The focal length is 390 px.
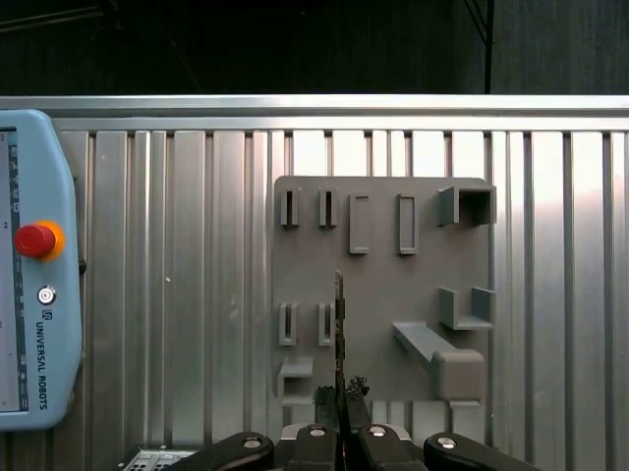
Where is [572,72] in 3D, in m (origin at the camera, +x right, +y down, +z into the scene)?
(0.795, -0.518, 1.181)

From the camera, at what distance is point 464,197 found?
0.376 metres

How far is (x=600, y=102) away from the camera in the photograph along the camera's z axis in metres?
0.383

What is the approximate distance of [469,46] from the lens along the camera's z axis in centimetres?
118.3

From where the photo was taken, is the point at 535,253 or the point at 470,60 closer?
the point at 535,253

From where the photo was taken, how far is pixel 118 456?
381 mm

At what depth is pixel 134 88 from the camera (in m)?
1.189

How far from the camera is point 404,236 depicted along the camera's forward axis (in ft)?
1.204

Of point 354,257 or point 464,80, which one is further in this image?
point 464,80

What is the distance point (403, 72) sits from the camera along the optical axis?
118.0 centimetres

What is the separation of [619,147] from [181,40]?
1194 millimetres

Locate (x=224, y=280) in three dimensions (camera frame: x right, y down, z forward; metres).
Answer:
(-0.087, 0.039, 0.383)

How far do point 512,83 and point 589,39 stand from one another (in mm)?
280

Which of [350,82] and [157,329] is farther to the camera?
[350,82]

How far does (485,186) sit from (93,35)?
4.341 ft

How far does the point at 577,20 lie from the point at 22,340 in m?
1.573

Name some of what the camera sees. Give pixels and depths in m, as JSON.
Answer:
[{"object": "pale blue control pendant", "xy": [30, 325], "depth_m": 0.349}]

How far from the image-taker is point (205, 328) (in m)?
0.383
